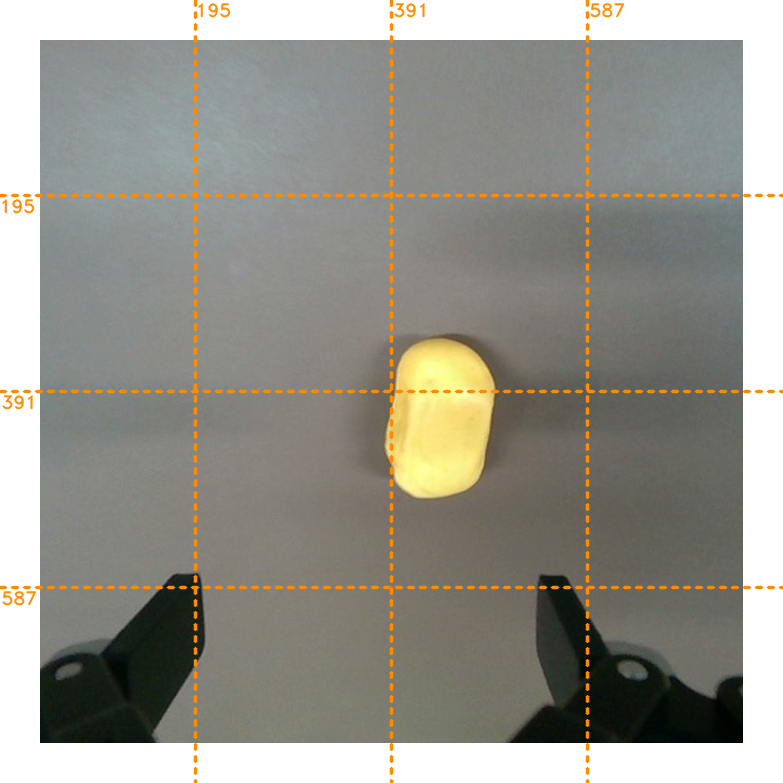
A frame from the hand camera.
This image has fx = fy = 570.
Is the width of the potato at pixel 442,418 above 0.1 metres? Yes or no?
no
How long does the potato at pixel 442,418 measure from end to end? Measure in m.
Maybe 0.087 metres.
